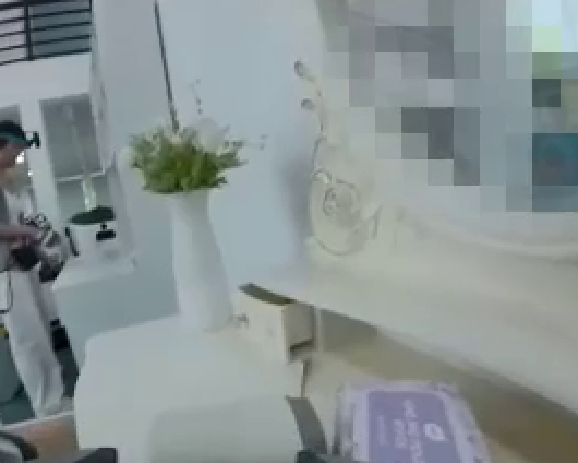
The spot at (53, 119): less than 1 m from camera? Reply YES or NO.
NO
The spot at (441, 370): less than 0.3 m from camera? Reply YES or NO.
NO
The spot at (265, 450): less than 0.13 m from camera? Reply YES or NO.
NO
The spot at (254, 440): less than 0.3 m from camera? Reply YES or NO.
YES
The spot at (411, 162): less than 0.56 m from camera? Reply YES or NO.
YES
The spot at (312, 191): less than 0.4 m from camera? Reply YES or NO.
NO
